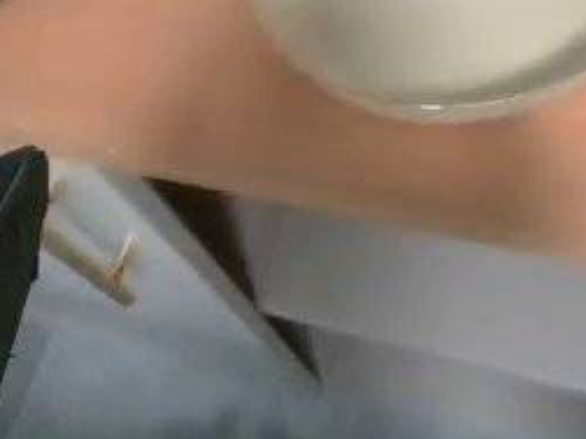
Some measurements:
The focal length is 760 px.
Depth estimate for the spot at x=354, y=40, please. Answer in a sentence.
Seen from the camera, the spot at x=354, y=40 lies at a depth of 293 mm.
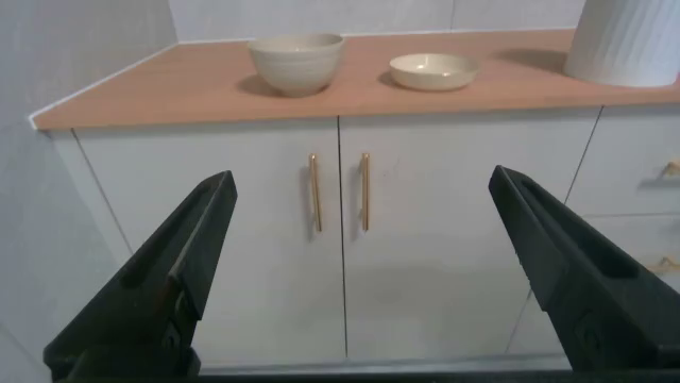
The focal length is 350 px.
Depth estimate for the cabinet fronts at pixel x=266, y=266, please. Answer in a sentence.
Seen from the camera, the cabinet fronts at pixel x=266, y=266 lies at a depth of 683 mm.
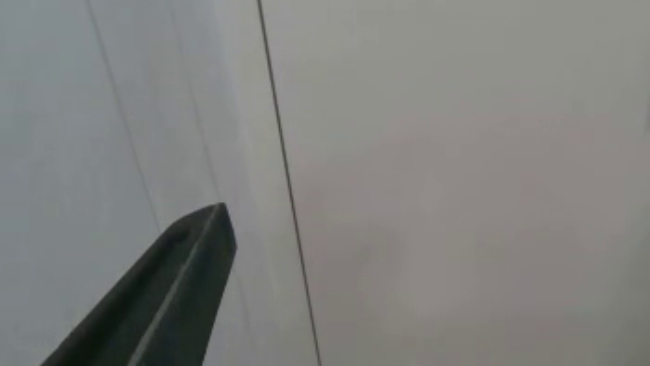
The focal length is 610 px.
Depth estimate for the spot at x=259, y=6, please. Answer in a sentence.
Seen from the camera, the spot at x=259, y=6 lies at a depth of 504 mm.
